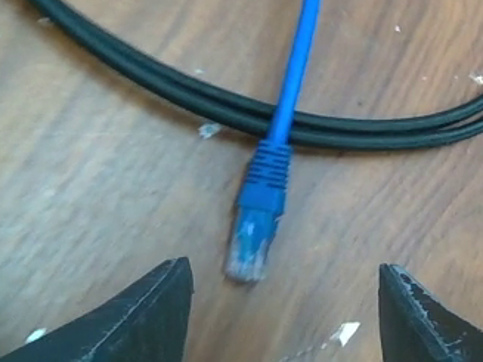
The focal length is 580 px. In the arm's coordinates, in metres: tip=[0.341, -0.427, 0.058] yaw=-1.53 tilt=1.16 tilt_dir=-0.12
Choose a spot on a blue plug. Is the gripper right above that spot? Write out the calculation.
Blue plug: pixel (251, 235)
Where the gripper would land: (241, 290)
Gap right in the image ≈ 0.000 m
Gap up in the image ≈ 0.016 m
Image right, in the arm's axes = (cos(yaw), sin(yaw)) = (cos(-1.53), sin(-1.53)) = (0.041, -0.999)
Image up, in the arm's axes = (-sin(yaw), cos(yaw)) = (0.999, 0.041)
Move = gap right * image right + gap up * image up = 0.000 * (0.041, -0.999) + 0.016 * (0.999, 0.041) = (0.016, 0.001) m
Target = tip + move = (0.341, -0.427) + (0.016, 0.001) = (0.357, -0.426) m
Length of the move = sqrt(0.016^2 + 0.001^2) = 0.016 m
Lined up (within 0.02 m)? 0.016 < 0.02, so yes
